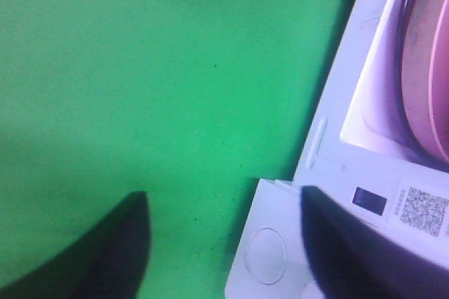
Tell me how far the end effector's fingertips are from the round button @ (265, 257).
13.3 cm.
